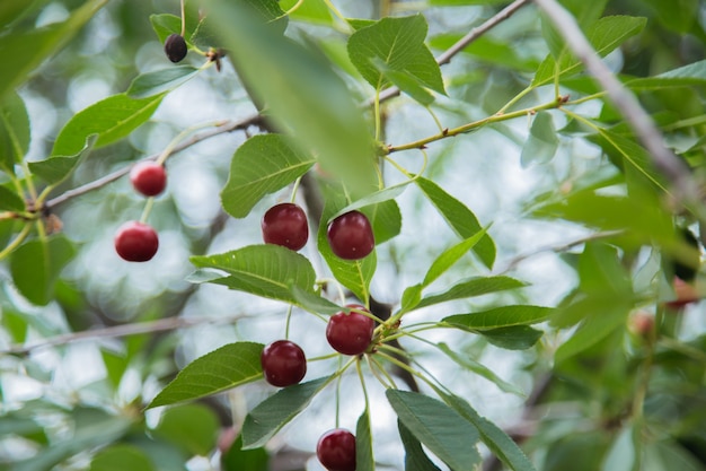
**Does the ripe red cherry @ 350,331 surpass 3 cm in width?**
No.

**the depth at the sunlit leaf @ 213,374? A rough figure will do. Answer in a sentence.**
The sunlit leaf @ 213,374 sits 45 cm from the camera.

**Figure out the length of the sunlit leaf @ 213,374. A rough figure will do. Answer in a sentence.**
The span of the sunlit leaf @ 213,374 along its longest direction is 5 cm.

